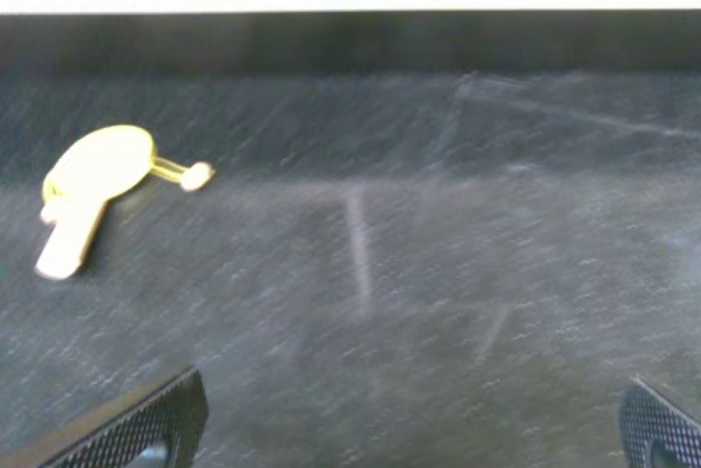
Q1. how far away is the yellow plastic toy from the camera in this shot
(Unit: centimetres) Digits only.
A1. 26.9

